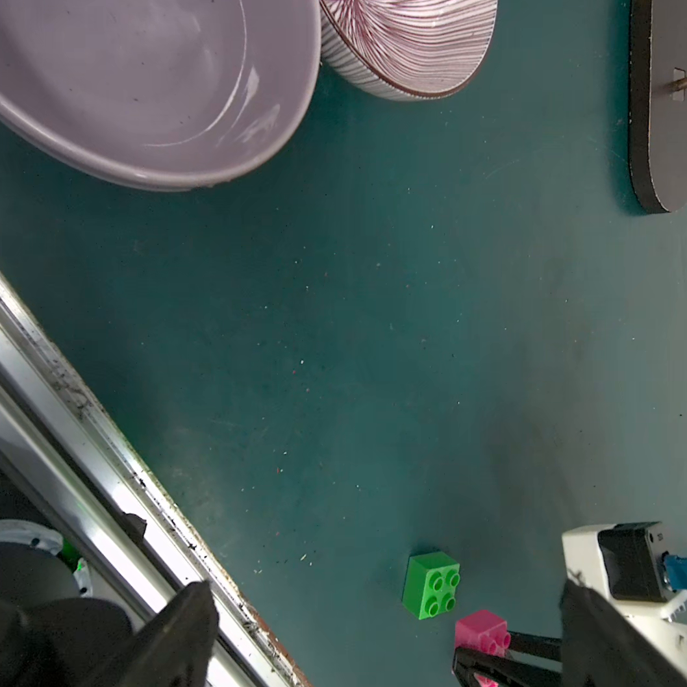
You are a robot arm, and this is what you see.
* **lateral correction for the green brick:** right
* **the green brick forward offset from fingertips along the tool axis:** 14.1 centimeters
